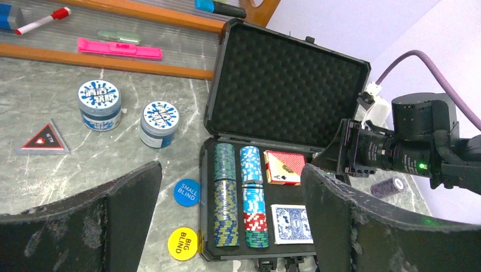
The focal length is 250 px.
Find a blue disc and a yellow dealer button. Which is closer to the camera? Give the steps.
Blue disc: pixel (188, 188), depth ~ 44.6 cm
Yellow dealer button: pixel (182, 242), depth ~ 40.1 cm
Comparison: 40.1 < 44.6
Closer to the camera: yellow dealer button
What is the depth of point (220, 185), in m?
0.410
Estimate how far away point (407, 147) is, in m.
0.359
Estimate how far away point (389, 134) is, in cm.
39.8
